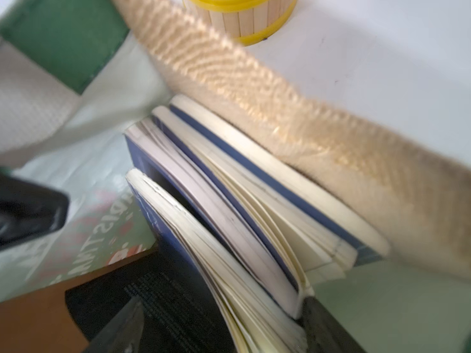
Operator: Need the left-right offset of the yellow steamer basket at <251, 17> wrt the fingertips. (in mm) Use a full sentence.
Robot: For the fingers to line up with the yellow steamer basket at <251, 17>, the hand should shift 31 mm to the right.
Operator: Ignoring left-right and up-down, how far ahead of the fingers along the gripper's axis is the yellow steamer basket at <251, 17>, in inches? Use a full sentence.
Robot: To be level with the yellow steamer basket at <251, 17>, the gripper must still advance 9.9 in.
